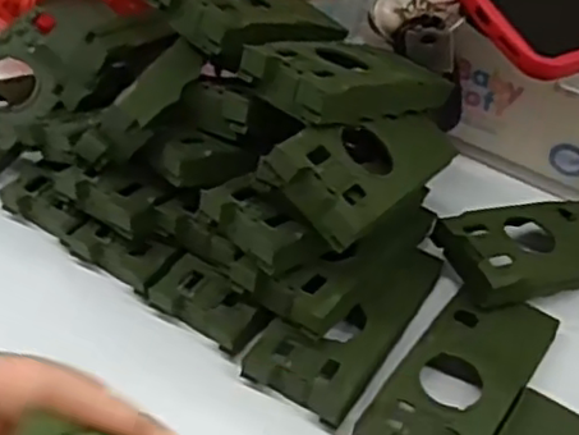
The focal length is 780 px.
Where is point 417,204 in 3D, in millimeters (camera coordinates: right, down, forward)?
(61, -6, 370)

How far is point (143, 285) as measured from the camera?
1.143ft

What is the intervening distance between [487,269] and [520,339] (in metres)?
0.03

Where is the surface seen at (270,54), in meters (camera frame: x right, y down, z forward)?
(-0.008, -0.066, 0.316)

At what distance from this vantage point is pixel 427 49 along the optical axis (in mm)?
393

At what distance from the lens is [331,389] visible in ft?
1.02

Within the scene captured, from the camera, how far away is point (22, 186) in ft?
1.25

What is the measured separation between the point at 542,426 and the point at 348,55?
17.9 cm

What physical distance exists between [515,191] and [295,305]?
155mm

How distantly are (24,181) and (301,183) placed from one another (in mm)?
155

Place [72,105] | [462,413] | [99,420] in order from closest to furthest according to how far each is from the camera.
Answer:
[99,420] → [462,413] → [72,105]

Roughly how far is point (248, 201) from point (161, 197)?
0.160ft

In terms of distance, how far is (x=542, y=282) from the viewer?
352 mm

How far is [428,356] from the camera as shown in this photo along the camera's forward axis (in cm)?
32.4

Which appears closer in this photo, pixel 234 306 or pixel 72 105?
pixel 234 306

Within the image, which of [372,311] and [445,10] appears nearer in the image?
[372,311]

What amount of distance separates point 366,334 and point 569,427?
0.305 ft

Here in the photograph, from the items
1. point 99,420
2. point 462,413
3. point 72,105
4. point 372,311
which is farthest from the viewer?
point 72,105

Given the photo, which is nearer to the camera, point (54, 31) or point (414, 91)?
point (414, 91)

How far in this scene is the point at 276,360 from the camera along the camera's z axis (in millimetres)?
317

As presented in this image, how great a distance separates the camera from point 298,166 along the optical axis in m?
0.30

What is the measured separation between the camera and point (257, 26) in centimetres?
34.1

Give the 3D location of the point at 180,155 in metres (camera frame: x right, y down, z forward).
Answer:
(-0.046, -0.026, 0.331)
